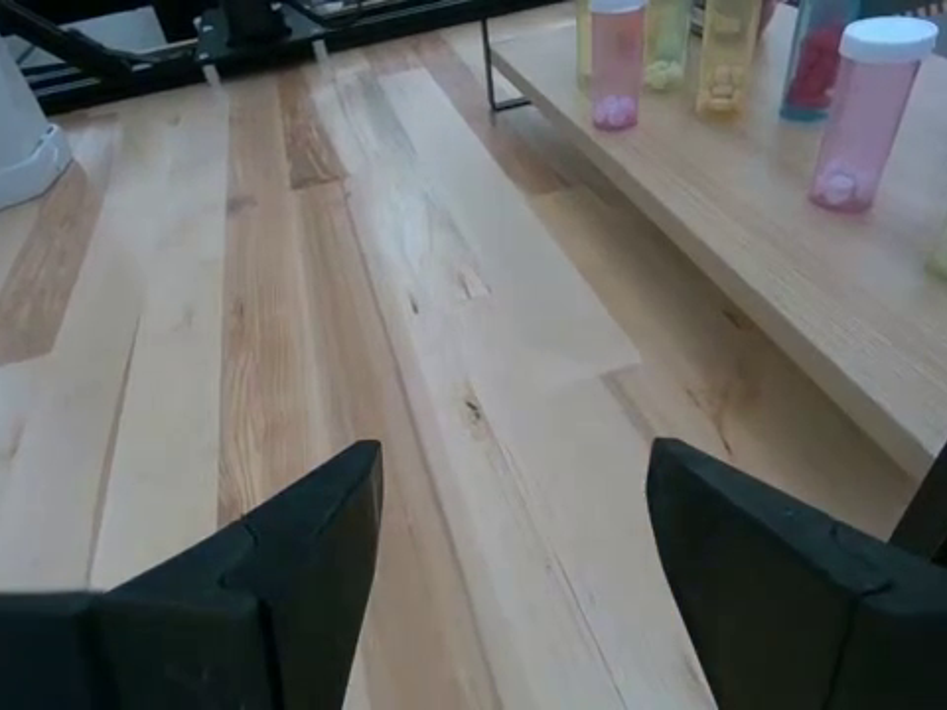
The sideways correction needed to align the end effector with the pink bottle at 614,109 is seven centimetres to the right.
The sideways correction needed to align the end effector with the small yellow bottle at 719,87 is eleven centimetres to the right.
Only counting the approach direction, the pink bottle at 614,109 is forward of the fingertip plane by twenty-four centimetres.
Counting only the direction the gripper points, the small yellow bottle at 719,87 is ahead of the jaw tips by twenty-four centimetres.
